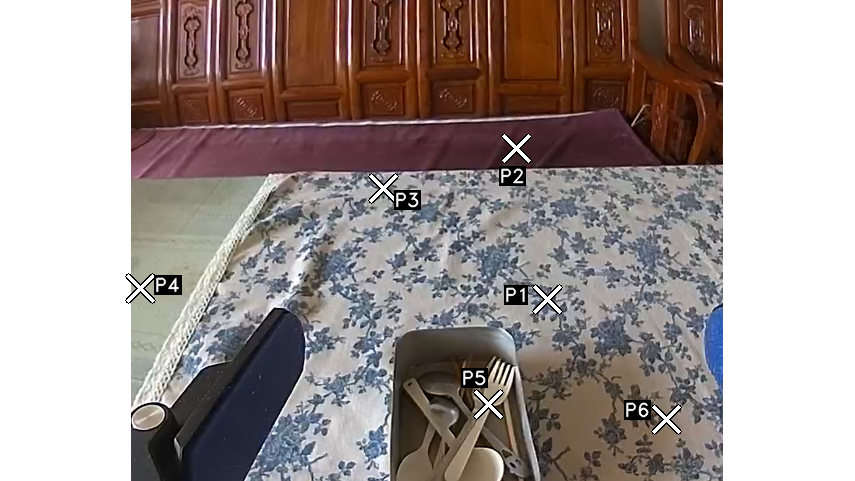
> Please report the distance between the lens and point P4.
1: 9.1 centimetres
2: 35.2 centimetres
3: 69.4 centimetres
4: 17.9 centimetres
3
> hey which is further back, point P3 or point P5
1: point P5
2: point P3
2
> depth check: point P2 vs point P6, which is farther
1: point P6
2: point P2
2
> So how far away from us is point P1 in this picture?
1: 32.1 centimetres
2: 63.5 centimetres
2
